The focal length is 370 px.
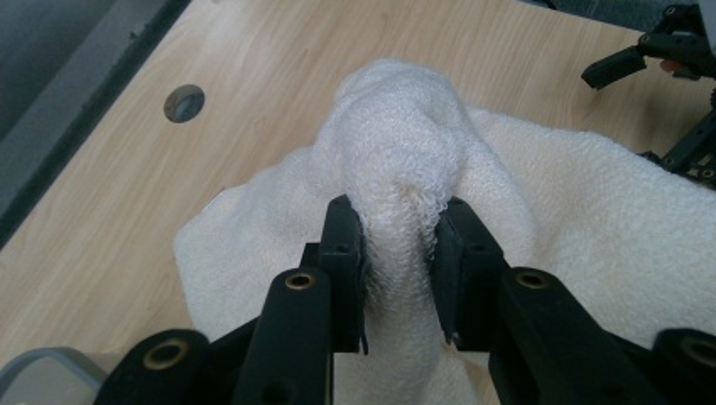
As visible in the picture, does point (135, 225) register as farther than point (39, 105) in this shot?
No

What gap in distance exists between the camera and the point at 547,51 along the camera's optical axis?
353 millimetres

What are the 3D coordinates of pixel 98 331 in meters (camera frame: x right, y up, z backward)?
(-0.240, -0.119, -0.336)

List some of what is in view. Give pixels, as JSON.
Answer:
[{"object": "towel", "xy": [397, 152]}]

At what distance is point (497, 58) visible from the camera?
1.180 ft

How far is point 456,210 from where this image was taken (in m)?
0.095

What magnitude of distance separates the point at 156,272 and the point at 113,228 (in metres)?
0.072

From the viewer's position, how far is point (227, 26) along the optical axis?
428 millimetres

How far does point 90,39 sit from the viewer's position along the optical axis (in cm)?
128.7

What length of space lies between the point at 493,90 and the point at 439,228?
30.1 cm

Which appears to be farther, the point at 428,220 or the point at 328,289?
the point at 428,220

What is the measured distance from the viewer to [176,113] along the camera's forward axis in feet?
1.317

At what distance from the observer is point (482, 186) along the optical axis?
122 millimetres

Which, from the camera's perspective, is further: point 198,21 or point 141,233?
point 198,21

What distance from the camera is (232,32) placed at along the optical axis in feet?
1.390

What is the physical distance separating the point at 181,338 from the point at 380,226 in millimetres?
51

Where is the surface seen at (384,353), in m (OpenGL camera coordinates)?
(0.008, -0.044, -0.106)

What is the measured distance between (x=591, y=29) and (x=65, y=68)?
156.8 centimetres
